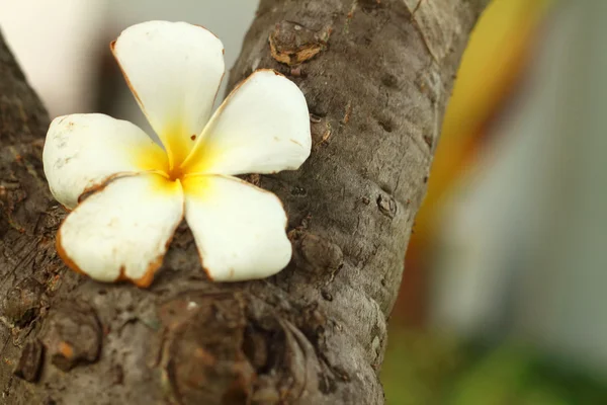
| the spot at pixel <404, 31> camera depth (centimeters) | 27.8 |
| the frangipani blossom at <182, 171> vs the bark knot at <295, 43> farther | bark knot |
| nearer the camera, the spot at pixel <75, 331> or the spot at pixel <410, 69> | spot at pixel <75, 331> |
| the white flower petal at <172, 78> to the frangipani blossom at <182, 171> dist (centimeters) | 2.3 |
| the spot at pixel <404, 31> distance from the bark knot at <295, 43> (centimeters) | 4.1 |
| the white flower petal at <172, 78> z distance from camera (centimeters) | 21.9 |
